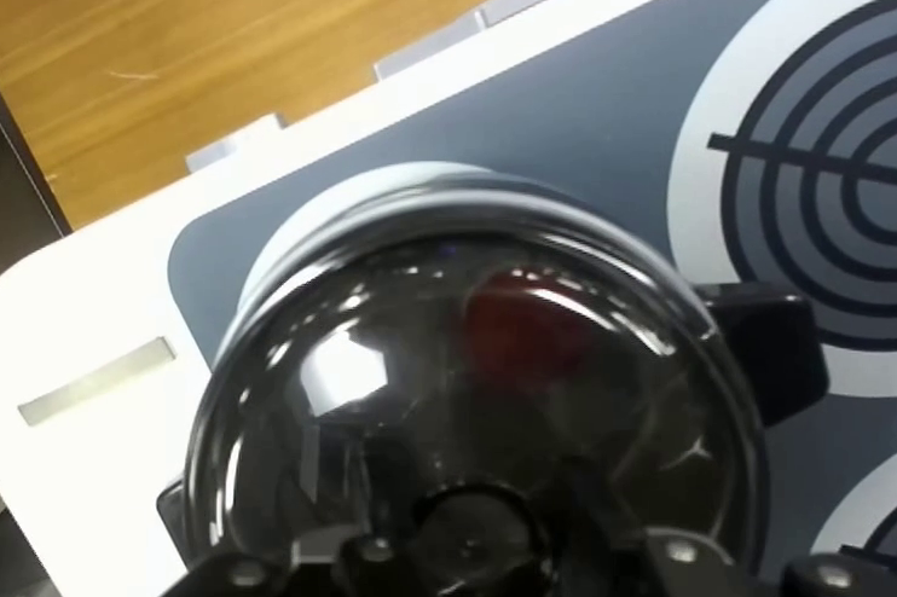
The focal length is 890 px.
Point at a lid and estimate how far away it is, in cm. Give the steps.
Position in the image: (479, 404)
Endpoints: (225, 347), (759, 435)
Size in pixels = √((759 - 225)² + (435 - 347)²) = 541 px
Actual size ≈ 11.0 cm
Distance from the camera = focal length · actual size / size in pixels = 890 · 11.0 / 541 = 18.1 cm
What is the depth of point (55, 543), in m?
0.315
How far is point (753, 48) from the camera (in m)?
0.220
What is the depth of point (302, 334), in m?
0.184
